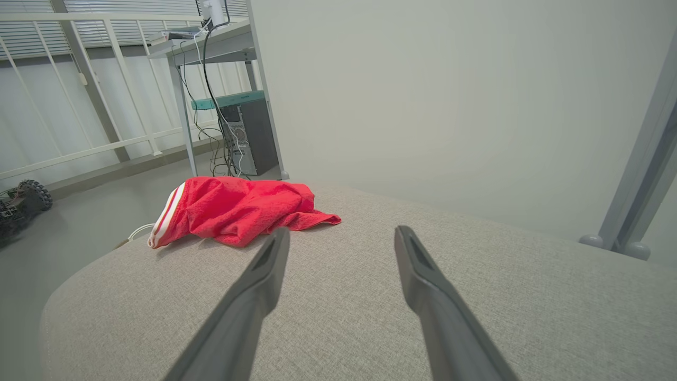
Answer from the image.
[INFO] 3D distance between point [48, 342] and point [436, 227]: 47.3 cm
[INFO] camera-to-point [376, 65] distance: 67.7 cm
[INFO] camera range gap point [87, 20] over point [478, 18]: 153.7 cm
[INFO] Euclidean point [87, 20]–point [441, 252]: 315.5 cm
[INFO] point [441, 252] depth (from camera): 30.6 cm
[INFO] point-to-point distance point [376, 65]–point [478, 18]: 24.7 cm
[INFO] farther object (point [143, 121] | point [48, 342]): point [143, 121]
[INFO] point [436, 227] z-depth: 36.8 cm
